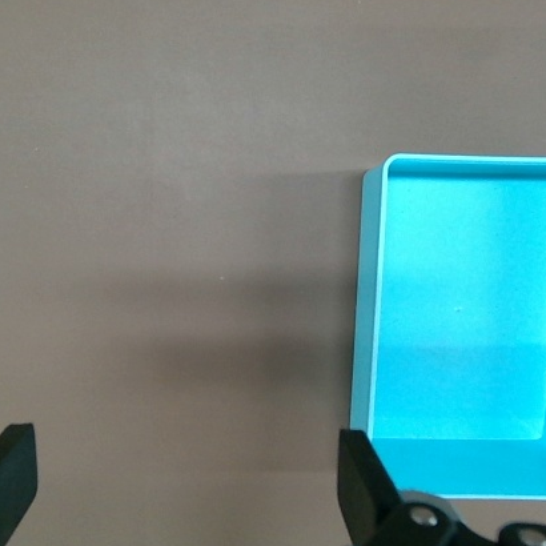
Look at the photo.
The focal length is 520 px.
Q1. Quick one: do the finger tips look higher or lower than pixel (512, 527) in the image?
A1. higher

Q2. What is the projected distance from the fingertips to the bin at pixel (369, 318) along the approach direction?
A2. around 32.2 centimetres

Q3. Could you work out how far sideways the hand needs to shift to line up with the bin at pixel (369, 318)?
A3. right by 15.0 centimetres

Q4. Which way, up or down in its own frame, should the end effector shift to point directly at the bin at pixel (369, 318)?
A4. down

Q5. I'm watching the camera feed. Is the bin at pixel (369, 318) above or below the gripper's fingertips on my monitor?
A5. above

